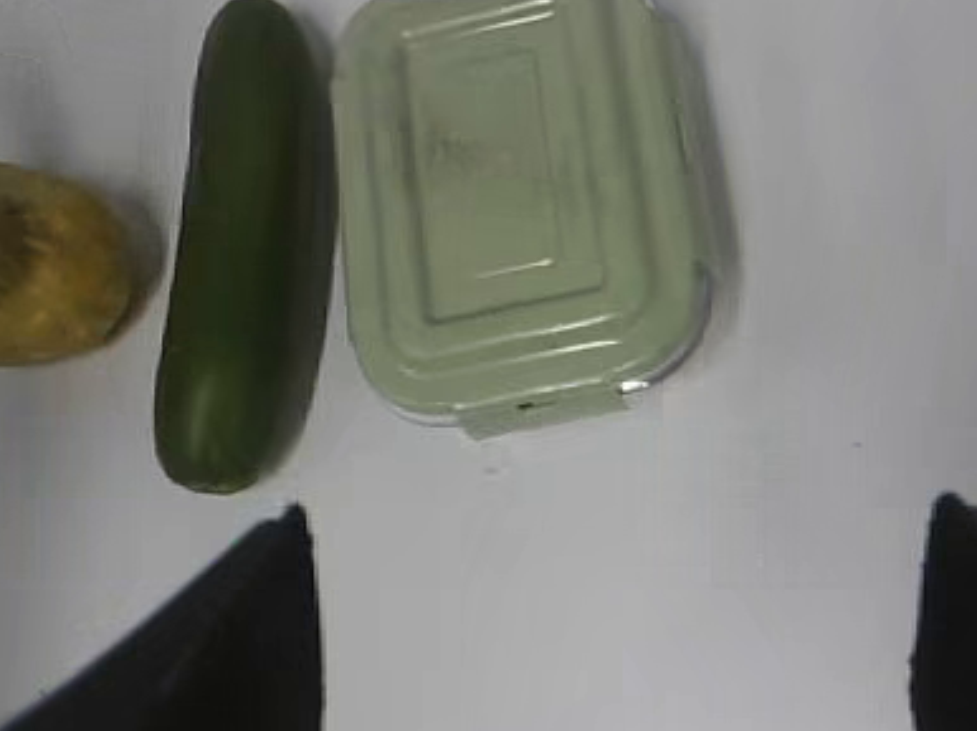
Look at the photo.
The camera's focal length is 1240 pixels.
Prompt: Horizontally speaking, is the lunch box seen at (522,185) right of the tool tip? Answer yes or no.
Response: No

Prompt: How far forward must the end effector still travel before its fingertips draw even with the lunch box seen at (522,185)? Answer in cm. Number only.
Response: 23.9

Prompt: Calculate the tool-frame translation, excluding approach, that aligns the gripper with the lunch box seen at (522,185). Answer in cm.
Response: left by 2.2, down by 3.2

